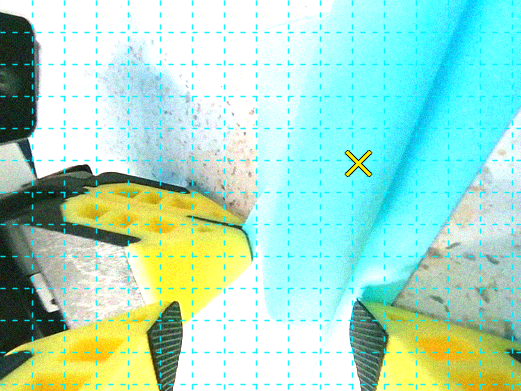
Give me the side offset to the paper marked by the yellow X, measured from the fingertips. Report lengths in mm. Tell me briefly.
From here, 22 millimetres to the right.
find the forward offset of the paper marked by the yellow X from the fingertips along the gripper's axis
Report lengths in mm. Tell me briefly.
Still 5 millimetres.
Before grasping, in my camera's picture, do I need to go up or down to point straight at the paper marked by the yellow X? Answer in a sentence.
Move the hand up.
